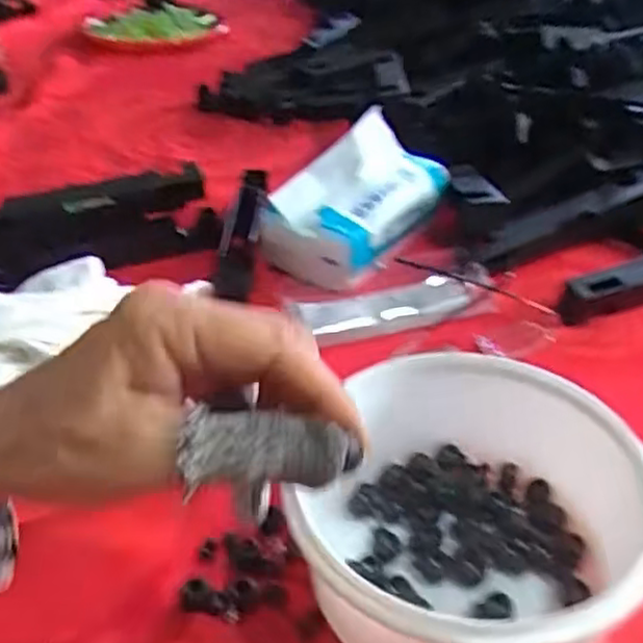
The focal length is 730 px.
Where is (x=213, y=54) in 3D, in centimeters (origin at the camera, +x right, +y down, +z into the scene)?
(-15.4, -38.1, 104.2)

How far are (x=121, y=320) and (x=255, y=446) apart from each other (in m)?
0.055

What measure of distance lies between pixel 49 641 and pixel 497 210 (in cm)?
43.5

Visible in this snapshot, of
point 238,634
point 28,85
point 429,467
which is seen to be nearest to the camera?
point 238,634

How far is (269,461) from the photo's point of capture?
0.218 metres

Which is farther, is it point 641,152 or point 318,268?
point 641,152

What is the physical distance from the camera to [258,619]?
1.161 ft

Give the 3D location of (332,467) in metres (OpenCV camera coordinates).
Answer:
(0.003, 0.044, 0.224)

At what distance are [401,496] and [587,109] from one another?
46.0cm

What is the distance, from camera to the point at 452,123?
77.7 centimetres

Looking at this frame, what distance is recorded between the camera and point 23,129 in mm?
827

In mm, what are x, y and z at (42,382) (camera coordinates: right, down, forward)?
(-86, 19, 228)

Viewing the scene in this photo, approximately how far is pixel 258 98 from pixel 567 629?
2.484 ft

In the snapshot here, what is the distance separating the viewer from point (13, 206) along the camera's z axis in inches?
23.68

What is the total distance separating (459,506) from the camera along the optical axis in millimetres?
391

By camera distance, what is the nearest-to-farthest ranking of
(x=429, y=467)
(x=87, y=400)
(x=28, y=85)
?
1. (x=87, y=400)
2. (x=429, y=467)
3. (x=28, y=85)

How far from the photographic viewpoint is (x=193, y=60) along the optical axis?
104.0 cm

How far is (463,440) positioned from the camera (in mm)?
406

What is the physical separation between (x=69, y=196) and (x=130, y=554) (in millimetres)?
338

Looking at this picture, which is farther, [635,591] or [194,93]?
[194,93]

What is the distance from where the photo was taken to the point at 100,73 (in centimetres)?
99.8

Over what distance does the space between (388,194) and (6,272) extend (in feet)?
1.025

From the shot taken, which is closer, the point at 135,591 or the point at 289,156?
the point at 135,591
